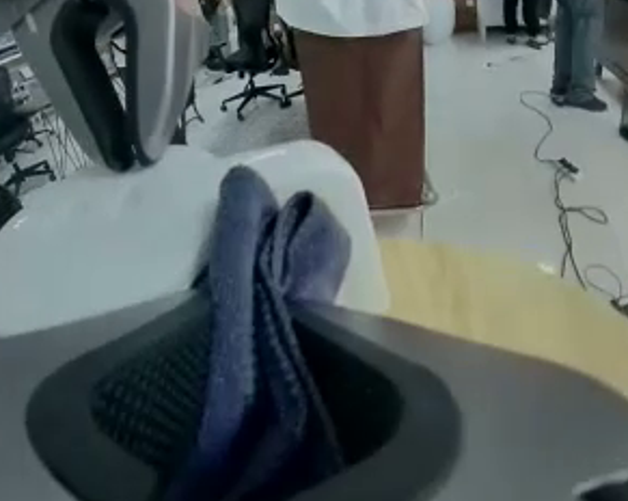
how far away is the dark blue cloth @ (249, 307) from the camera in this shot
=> about 0.100 m
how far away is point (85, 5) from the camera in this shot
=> about 0.105 m
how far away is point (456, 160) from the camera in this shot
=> about 1.700 m
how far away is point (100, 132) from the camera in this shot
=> about 0.136 m
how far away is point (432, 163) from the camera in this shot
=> about 1.728 m
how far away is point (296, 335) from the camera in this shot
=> about 0.099 m
